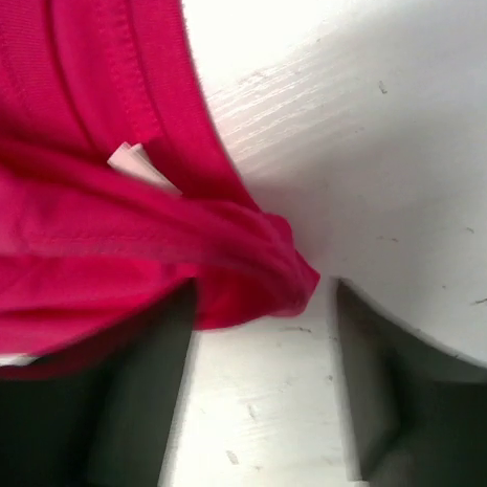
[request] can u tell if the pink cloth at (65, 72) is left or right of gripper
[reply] left
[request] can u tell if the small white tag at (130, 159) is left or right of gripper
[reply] left
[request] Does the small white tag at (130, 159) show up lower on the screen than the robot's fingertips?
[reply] no
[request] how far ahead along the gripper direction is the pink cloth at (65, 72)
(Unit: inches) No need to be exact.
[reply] 2 in
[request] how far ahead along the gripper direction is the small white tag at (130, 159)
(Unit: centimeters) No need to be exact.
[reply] 3 cm
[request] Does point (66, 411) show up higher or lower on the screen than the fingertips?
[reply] lower
